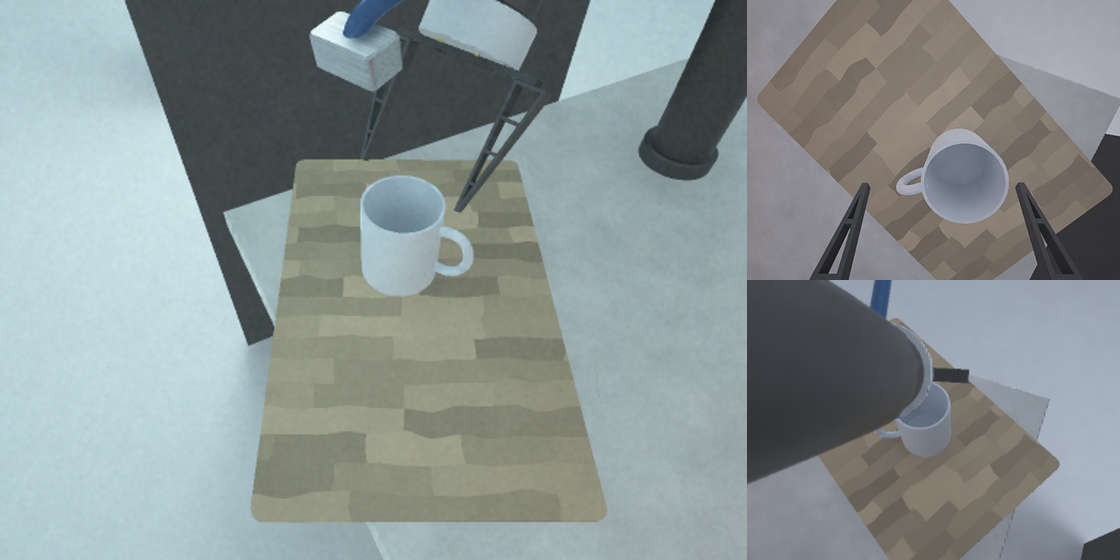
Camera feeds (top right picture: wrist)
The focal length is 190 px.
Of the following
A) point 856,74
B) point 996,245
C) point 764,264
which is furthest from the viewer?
point 764,264

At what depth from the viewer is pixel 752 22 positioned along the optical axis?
0.262 metres

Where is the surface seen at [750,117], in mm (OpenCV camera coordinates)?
(-269, -33, 285)

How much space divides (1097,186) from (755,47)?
19.98 inches

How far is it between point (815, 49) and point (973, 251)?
365 mm

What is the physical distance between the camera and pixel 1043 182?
0.878ft

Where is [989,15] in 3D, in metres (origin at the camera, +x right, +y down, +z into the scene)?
(0.282, -0.614, 0.949)

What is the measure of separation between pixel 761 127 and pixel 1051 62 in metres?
1.149

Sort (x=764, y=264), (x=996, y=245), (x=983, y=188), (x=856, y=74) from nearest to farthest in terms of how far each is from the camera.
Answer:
(x=983, y=188) < (x=856, y=74) < (x=996, y=245) < (x=764, y=264)

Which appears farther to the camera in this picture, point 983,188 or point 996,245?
point 996,245

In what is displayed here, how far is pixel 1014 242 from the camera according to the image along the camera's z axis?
286 millimetres

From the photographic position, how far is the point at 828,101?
10.66 inches

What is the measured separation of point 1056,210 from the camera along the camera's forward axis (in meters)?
0.273

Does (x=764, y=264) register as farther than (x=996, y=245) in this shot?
Yes

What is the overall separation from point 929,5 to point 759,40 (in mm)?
238

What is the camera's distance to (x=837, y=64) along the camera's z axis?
26.1cm

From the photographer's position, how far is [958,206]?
0.693ft

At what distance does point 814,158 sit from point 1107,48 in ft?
4.286

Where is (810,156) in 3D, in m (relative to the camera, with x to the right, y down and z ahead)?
(-0.183, 0.025, 0.289)

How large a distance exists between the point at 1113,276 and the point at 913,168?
600 mm

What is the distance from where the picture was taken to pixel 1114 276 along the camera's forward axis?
0.482 meters

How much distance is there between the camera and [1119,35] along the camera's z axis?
3.023ft
